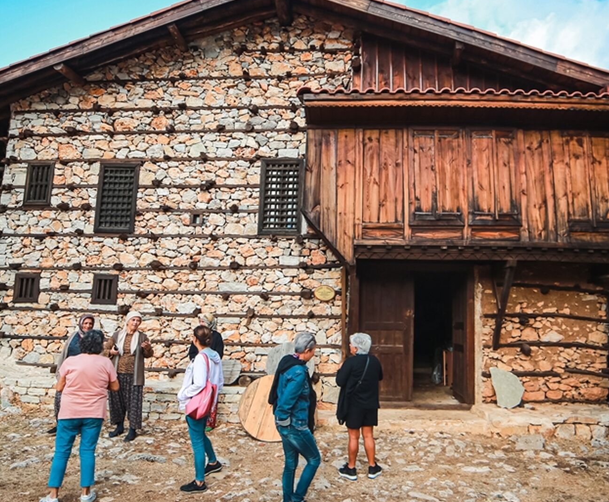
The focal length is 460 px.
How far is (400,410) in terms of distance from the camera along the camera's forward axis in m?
8.37

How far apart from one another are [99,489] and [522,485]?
5.26 metres

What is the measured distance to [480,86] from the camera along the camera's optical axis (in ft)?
30.6

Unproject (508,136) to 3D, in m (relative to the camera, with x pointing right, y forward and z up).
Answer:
(3.65, 7.92, 2.03)

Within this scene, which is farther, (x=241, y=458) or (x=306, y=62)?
(x=306, y=62)

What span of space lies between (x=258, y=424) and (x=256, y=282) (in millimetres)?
2831

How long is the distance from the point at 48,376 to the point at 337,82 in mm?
8496

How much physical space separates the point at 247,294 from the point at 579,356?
6542 mm

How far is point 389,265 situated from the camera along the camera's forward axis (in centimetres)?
906

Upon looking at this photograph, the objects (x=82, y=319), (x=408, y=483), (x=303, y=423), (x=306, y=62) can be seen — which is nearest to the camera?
(x=303, y=423)

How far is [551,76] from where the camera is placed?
8.71m

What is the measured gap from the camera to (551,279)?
27.6 feet

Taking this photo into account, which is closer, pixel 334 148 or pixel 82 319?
pixel 82 319

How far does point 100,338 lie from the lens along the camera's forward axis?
5204 mm

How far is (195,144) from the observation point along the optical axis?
10.1 metres

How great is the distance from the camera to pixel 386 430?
770 cm

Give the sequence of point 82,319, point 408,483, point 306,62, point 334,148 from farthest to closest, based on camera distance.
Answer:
point 306,62 → point 334,148 → point 82,319 → point 408,483

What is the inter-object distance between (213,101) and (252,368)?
576 centimetres

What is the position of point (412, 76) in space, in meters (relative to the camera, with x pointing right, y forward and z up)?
(2.28, 9.52, 3.66)

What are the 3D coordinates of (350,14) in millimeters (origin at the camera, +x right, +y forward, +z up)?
(988, 9593, 4948)

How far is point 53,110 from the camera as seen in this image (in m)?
10.8

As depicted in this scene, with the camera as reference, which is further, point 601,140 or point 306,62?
point 306,62

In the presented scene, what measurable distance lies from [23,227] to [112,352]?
4.78 metres
